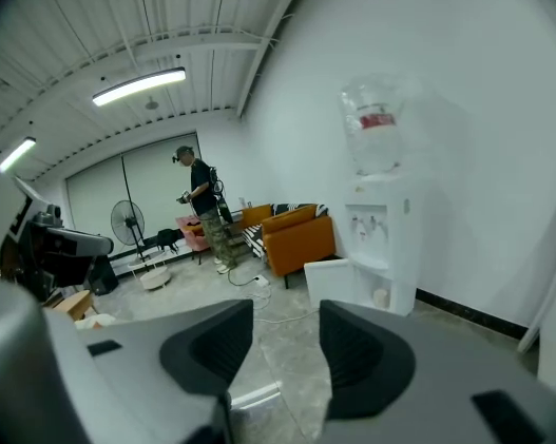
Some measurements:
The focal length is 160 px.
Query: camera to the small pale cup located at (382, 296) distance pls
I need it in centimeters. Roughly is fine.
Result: It's about 79cm away.
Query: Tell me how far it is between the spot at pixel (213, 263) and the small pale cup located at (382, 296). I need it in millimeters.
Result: Somewhere around 2377mm.
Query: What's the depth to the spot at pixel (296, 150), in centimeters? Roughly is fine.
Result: It's 170cm away.
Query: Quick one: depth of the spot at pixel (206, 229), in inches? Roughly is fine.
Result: The spot at pixel (206, 229) sits about 80in away.
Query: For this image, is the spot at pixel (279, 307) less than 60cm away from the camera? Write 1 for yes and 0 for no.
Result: 0
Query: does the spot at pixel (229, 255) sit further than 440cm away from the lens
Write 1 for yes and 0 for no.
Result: 0
